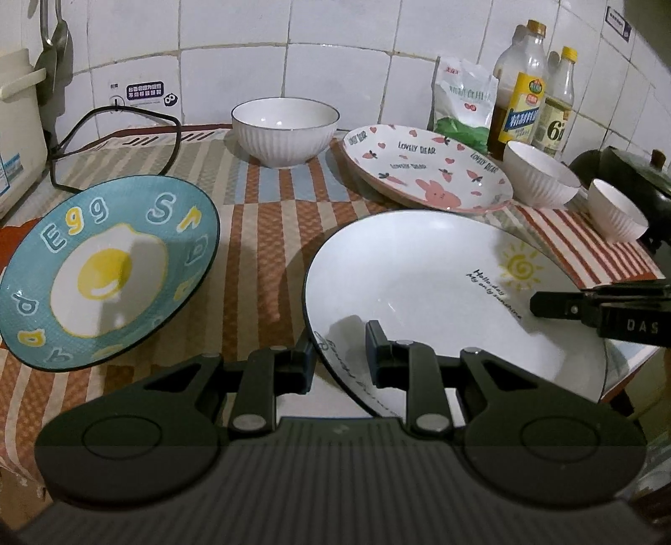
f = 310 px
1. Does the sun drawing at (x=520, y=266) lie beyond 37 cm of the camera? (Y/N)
N
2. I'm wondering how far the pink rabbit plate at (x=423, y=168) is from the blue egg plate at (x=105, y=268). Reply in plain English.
Taking depth into account, the blue egg plate at (x=105, y=268) and the pink rabbit plate at (x=423, y=168) are 35.5 cm apart.
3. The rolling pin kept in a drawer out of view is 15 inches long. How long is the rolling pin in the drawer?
The rolling pin is 15 inches long.
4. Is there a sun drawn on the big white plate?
Yes, a yellow one.
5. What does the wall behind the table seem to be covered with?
White ceramic tiles
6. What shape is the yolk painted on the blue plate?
The painted yolk is round.
